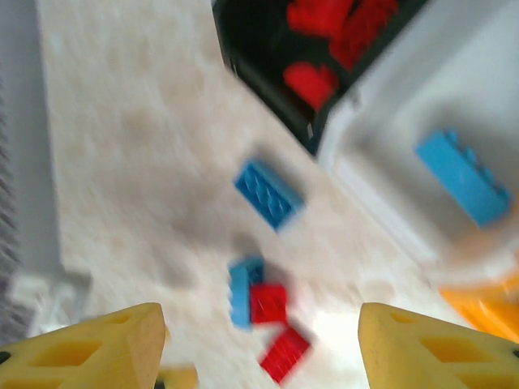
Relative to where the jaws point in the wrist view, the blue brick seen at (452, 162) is 0.8 cm up.
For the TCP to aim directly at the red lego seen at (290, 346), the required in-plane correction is 2.9 cm to the right and 18.0 cm down.
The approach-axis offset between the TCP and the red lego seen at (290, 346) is 13.7 cm.
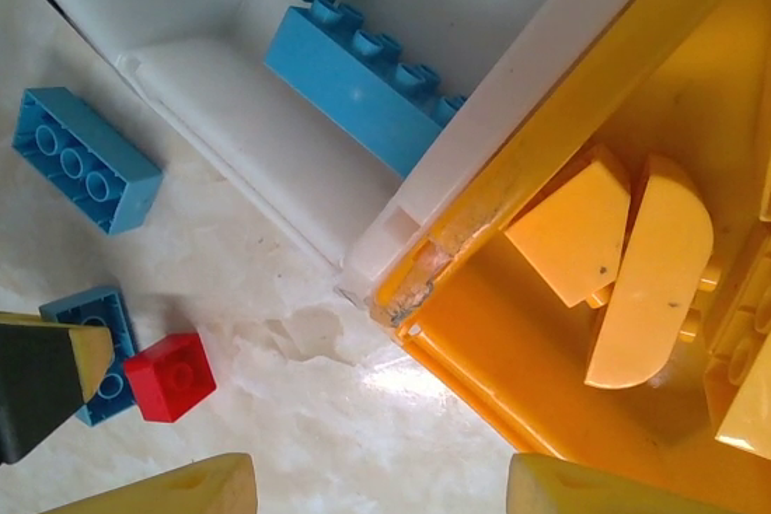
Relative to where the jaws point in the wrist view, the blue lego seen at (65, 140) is 2.1 cm up.
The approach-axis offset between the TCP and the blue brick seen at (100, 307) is 17.4 cm.
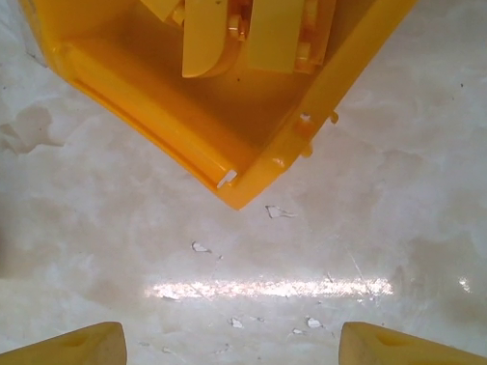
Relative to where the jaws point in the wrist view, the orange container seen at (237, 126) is 1.8 cm up.
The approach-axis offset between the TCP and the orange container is 13.1 cm.
